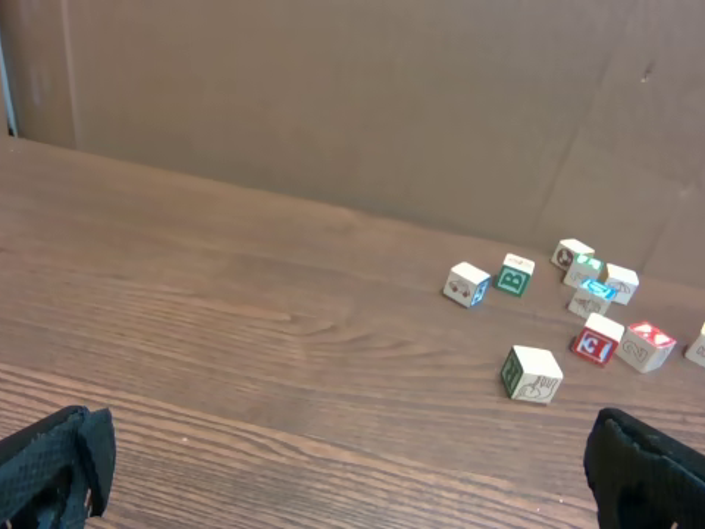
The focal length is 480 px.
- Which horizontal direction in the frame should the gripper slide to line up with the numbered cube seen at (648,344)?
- right
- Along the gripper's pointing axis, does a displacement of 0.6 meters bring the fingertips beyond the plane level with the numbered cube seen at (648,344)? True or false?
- true
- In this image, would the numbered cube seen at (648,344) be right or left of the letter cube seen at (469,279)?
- right
